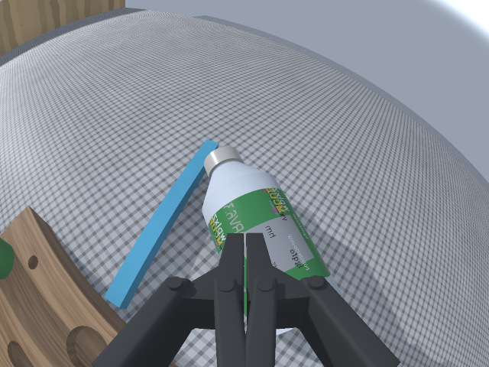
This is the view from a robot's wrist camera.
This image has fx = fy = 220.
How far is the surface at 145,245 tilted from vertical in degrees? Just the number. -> 90
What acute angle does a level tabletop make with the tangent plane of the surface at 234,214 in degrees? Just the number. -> 35
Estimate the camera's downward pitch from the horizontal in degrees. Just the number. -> 52
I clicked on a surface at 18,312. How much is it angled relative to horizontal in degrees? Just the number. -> 0
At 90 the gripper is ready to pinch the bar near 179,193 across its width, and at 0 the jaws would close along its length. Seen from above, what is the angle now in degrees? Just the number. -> 70
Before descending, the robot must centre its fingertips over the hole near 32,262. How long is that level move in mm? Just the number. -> 137
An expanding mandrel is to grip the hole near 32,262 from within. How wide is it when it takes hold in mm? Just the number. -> 10
